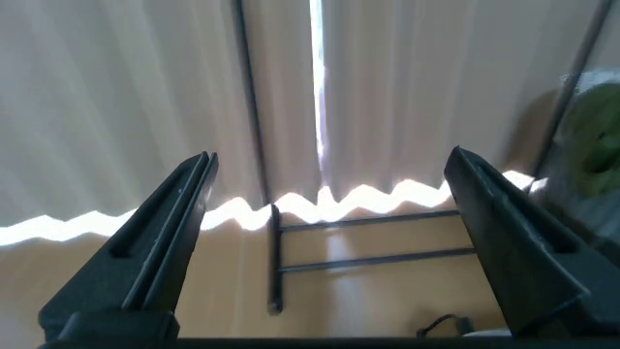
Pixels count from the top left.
What's the distance from my viewpoint to pixel column 360, row 180? (Unit: mm) Just the number.

1096

Can you tell how far pixel column 378, row 213 is from the camera? (Unit: mm) Just the number.

1082

Based on this photo, what's the distance between pixel column 378, row 213 and pixel column 90, row 217? (Unit: mm) Just the number.

1004

If you stretched a string from pixel column 335, row 169 straight to pixel column 28, row 225, how long would it be? (Unit: mm) Just the number.

1099

Tell me if pixel column 282, row 180 is nearer to the camera than 3000 millimetres. (Y/N)

Y

What's the camera's distance to pixel column 28, row 225? (Unit: mm) Just the number.

1110

Is pixel column 90, row 217 more in the foreground than pixel column 439, row 259? (Y/N)

N

At what distance from the camera does pixel column 335, row 169 appear? (Unit: mm) Just the number.

1021

